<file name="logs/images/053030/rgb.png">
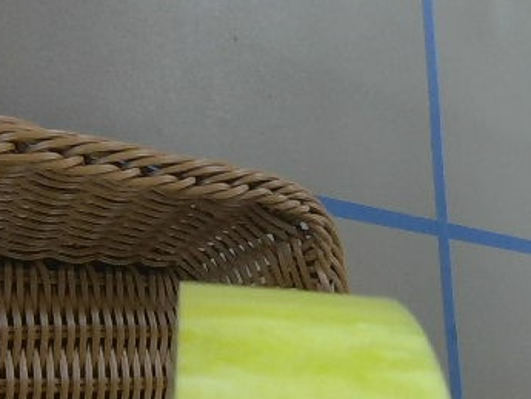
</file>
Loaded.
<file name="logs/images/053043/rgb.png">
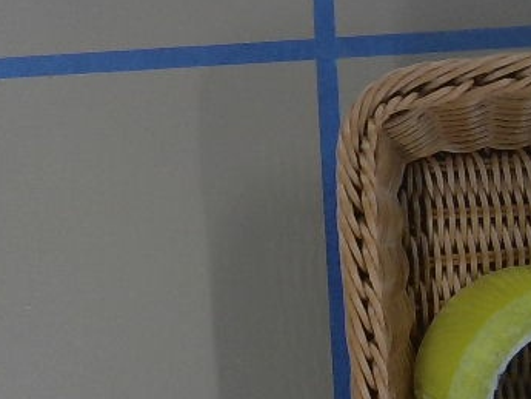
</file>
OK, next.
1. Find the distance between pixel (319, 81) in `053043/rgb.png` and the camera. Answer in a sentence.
Looking through the camera, pixel (319, 81) in `053043/rgb.png` is about 34.7 centimetres away.
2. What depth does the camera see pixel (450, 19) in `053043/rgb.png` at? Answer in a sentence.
From where the picture was taken, pixel (450, 19) in `053043/rgb.png` is about 35.0 centimetres away.
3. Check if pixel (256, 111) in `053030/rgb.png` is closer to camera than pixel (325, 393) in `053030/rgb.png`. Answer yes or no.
No
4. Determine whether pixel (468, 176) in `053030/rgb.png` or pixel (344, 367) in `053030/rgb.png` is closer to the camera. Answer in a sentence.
Weighing pixel (468, 176) in `053030/rgb.png` against pixel (344, 367) in `053030/rgb.png` for camera distance, the nearer is pixel (344, 367) in `053030/rgb.png`.
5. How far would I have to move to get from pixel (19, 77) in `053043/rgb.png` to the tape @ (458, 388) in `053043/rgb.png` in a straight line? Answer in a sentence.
distance from pixel (19, 77) in `053043/rgb.png` to the tape @ (458, 388) in `053043/rgb.png` is roughly 24.1 centimetres
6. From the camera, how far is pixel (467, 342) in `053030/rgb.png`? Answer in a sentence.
In camera coordinates, pixel (467, 342) in `053030/rgb.png` has a depth of 45.2 centimetres.
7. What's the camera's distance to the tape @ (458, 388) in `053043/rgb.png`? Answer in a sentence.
The range from the camera to the tape @ (458, 388) in `053043/rgb.png` is 29.3 centimetres.
